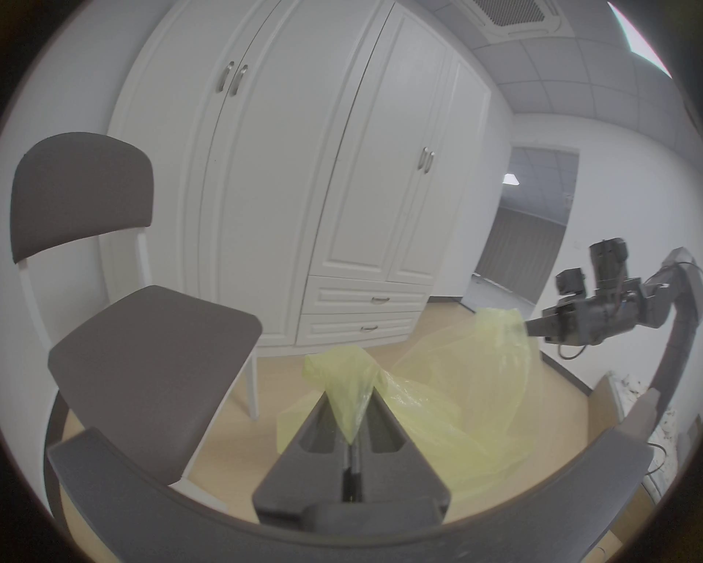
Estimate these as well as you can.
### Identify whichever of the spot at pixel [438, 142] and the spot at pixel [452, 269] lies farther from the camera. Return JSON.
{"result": "spot at pixel [452, 269]"}

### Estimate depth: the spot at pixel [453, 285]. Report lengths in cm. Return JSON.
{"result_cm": 230.4}

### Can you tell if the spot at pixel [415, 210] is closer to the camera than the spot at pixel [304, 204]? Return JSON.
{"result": false}

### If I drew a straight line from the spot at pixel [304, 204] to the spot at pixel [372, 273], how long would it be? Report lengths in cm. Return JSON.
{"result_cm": 43.3}

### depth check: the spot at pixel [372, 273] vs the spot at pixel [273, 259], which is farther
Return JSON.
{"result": "spot at pixel [372, 273]"}

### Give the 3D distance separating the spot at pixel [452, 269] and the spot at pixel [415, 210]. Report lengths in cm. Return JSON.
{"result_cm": 163.4}

